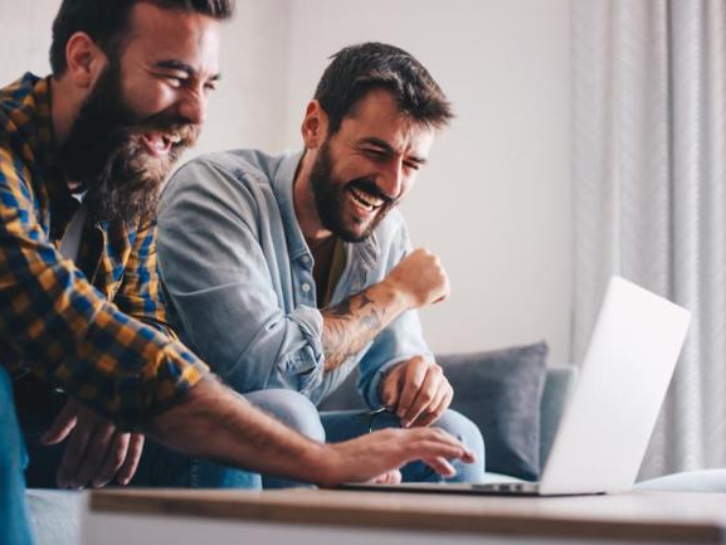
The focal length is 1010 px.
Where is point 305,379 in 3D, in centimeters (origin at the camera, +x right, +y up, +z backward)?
(-9, -17, -163)

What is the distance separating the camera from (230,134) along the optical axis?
3.45m

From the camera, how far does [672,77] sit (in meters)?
3.18

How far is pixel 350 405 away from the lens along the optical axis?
279cm

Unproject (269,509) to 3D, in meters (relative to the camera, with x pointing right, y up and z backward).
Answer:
(-0.06, -0.16, -0.69)

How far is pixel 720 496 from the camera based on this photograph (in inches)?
48.1

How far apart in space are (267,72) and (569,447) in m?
2.97

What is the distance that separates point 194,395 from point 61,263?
21cm

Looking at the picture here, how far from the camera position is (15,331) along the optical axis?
1.04 metres

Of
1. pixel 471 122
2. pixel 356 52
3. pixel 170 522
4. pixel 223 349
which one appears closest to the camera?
pixel 170 522

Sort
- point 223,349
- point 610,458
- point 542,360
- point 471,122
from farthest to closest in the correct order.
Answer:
1. point 471,122
2. point 542,360
3. point 223,349
4. point 610,458

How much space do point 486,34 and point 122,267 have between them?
2409mm

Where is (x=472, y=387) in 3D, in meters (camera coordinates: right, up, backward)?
(0.31, -0.32, -2.84)

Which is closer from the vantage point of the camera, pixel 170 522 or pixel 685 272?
pixel 170 522

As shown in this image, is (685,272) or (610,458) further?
(685,272)

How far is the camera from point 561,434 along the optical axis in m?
0.95

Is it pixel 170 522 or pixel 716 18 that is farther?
pixel 716 18

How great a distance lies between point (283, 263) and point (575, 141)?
178 centimetres

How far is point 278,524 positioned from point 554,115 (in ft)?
9.58

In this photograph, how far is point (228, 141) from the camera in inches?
135

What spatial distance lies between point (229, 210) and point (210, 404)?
749 millimetres

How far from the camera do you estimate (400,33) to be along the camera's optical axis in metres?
3.69

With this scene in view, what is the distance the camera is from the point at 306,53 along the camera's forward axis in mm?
3880
